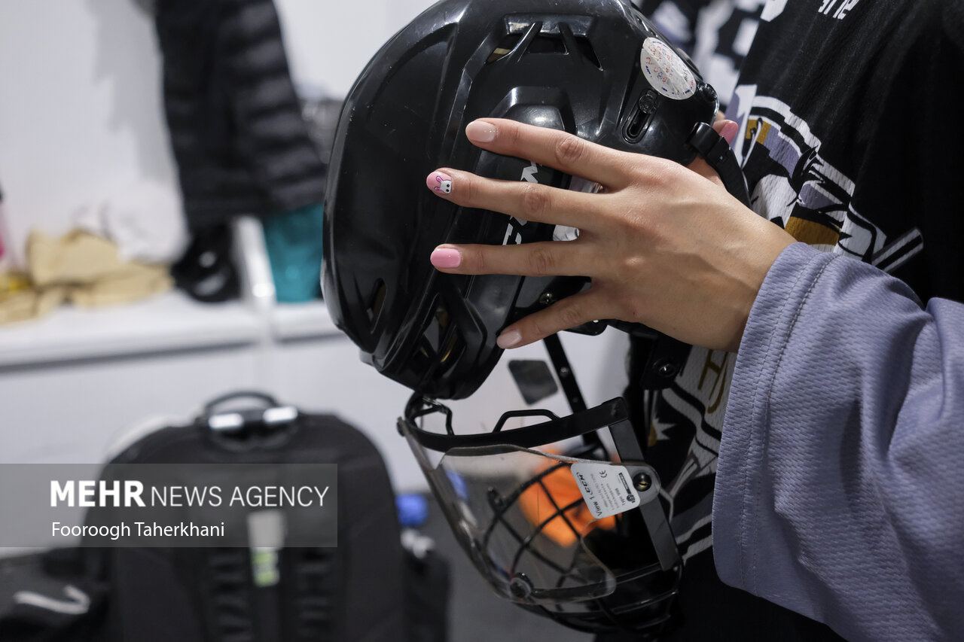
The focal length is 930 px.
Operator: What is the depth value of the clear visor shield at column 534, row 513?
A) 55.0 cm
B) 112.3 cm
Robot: A) 55.0 cm
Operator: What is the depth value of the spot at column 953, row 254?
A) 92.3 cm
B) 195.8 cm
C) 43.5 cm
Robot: C) 43.5 cm
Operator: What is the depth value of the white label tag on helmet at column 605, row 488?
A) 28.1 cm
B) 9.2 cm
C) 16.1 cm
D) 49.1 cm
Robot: D) 49.1 cm
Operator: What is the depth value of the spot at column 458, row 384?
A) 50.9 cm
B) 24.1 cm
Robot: A) 50.9 cm
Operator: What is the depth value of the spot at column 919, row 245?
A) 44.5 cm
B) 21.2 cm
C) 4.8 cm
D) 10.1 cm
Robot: A) 44.5 cm
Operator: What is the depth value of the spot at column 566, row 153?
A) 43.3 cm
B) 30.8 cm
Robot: A) 43.3 cm
